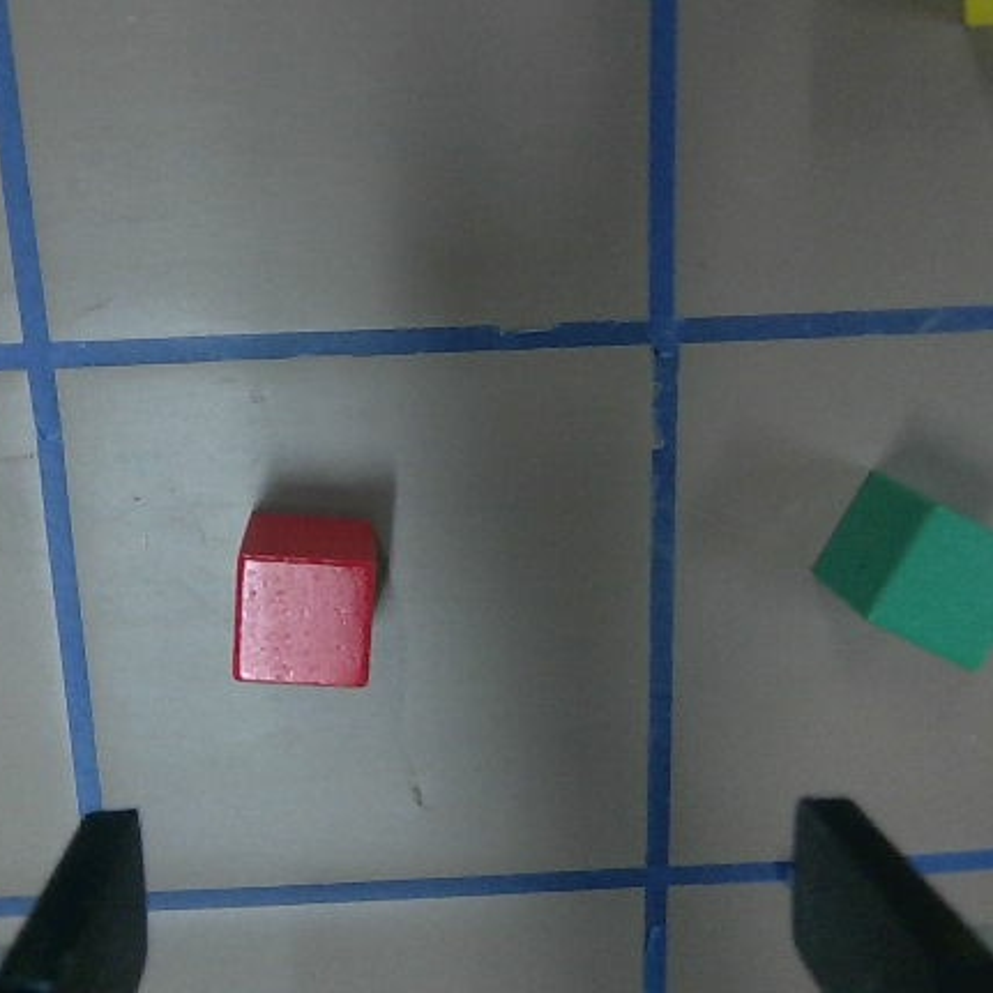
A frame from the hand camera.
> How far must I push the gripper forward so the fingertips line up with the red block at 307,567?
216 mm
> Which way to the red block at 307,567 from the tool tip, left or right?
left
